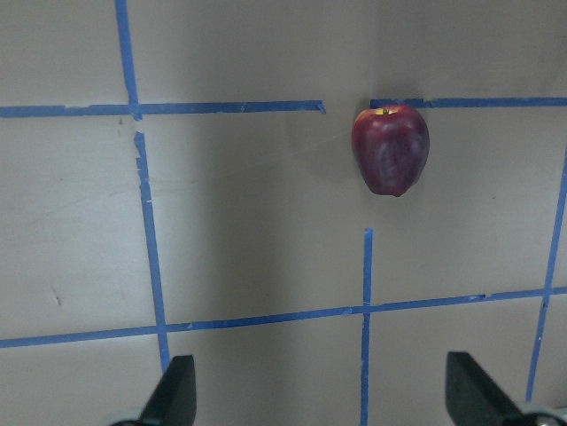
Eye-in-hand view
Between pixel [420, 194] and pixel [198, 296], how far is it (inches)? 10.9 inches
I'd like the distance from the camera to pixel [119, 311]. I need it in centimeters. 45.0 centimeters
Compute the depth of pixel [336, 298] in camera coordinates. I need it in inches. 19.2 inches
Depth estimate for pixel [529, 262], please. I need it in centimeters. 51.6 centimeters
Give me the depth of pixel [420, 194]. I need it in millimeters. 468 millimeters
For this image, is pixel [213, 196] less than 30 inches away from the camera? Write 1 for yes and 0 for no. 1
